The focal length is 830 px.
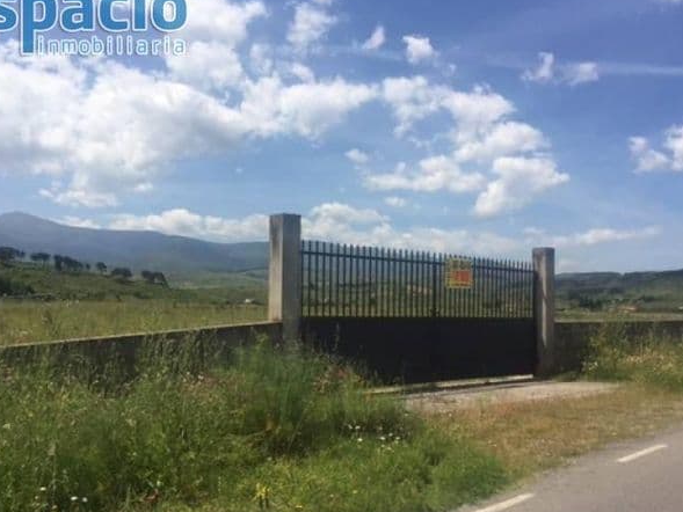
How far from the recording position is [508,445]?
944cm

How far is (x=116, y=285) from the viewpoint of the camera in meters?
17.0

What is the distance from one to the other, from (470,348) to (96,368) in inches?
359

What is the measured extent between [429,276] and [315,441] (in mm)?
7499

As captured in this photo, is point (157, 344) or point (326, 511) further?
point (157, 344)

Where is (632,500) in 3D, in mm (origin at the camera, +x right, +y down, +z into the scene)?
(2480, 2090, 7089)

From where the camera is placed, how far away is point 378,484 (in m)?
7.00

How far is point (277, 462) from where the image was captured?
7608 millimetres

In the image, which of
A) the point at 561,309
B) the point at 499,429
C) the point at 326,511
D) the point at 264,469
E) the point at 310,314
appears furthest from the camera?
the point at 561,309

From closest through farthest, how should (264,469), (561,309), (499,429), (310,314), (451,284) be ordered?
(264,469)
(499,429)
(310,314)
(451,284)
(561,309)

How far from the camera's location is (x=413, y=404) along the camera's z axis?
11.4 m

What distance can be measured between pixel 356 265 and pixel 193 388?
6295mm

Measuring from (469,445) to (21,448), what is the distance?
4.80 metres

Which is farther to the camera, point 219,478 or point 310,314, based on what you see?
point 310,314

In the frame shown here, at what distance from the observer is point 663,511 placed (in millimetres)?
6732

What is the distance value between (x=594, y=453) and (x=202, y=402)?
15.2 feet

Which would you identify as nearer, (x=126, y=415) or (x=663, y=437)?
(x=126, y=415)

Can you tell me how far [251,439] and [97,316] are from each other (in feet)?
12.6

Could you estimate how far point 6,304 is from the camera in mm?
10582

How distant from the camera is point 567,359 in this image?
1926 centimetres

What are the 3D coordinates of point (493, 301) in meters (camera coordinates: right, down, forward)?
(3.14, 0.95, 17.25)

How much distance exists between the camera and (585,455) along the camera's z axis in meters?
9.30

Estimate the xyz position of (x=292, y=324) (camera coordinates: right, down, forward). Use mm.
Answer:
(-749, 1062, 12787)
